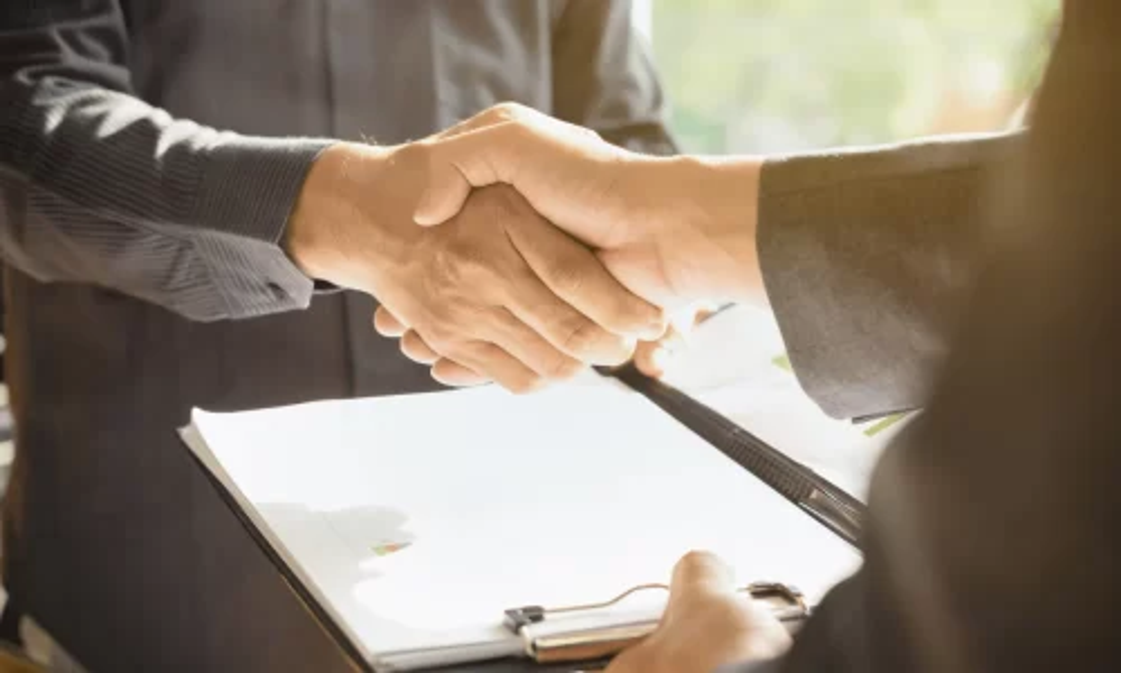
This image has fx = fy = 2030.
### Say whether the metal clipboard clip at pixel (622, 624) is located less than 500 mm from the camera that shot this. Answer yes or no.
No.

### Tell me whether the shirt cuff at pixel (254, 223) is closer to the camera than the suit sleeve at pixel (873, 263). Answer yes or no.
No.

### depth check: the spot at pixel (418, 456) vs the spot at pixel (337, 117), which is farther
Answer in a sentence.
Of the spot at pixel (418, 456) and the spot at pixel (337, 117), the one with the larger depth is the spot at pixel (337, 117).

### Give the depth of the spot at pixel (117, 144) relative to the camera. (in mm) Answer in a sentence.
The spot at pixel (117, 144) lies at roughly 1058 mm from the camera.

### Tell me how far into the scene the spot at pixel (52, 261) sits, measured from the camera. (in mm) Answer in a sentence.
The distance between the lens and the spot at pixel (52, 261) is 1102 mm.

